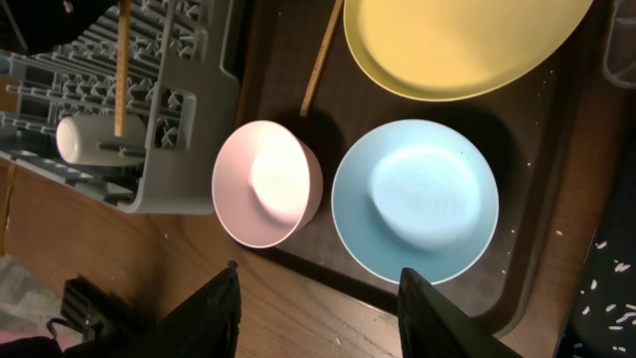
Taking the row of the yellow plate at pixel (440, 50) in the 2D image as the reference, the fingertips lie below it.
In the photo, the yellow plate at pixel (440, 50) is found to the right of the gripper.
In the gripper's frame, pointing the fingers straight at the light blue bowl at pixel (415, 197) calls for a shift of 0.084 m right and 0.057 m down.
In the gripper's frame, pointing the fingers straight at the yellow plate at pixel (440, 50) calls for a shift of 0.104 m right and 0.057 m up.
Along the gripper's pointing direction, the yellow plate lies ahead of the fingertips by 0.217 m.
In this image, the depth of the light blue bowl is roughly 0.272 m.
